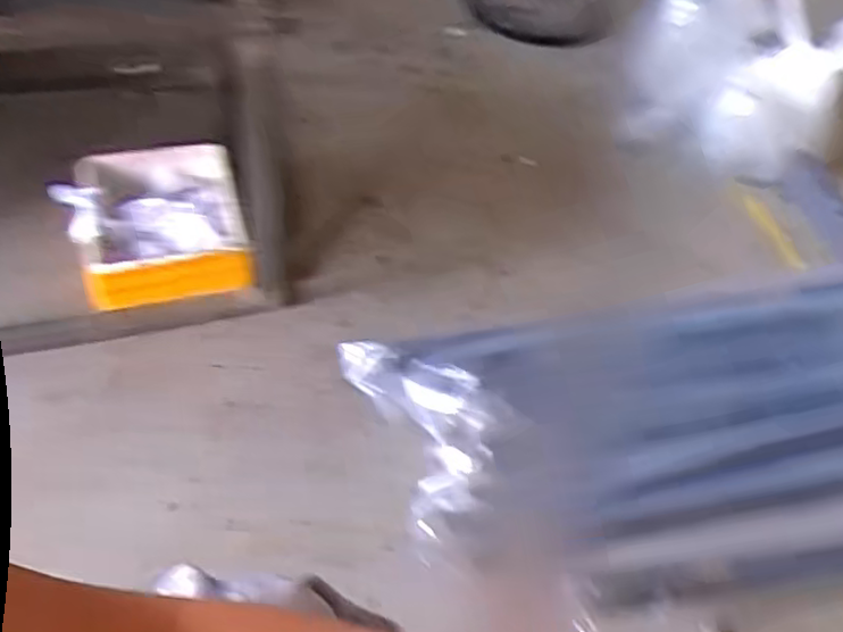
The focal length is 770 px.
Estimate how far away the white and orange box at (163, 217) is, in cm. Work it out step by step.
Endpoints: (69, 238), (241, 210)
Actual size ≈ 27.8 cm
Size in the image = √((241 - 69)² + (238 - 210)²) = 174 px
Distance = focal length × actual size / size in the image = 770 × 27.8 / 174 = 123.0 cm
